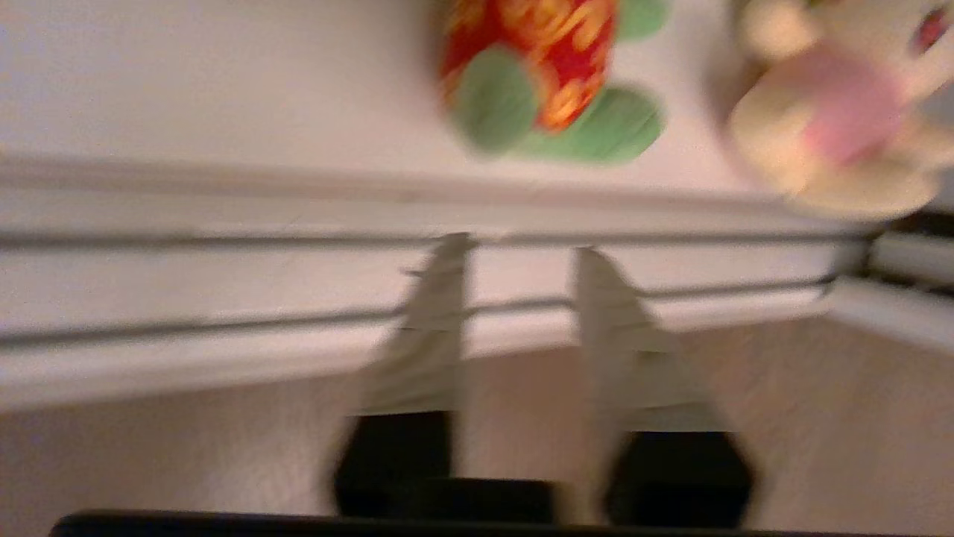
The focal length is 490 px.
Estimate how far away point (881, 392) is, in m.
0.70
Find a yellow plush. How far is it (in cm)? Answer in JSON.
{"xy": [829, 131], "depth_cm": 28.2}
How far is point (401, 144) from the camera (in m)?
0.23
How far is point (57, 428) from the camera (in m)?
0.26
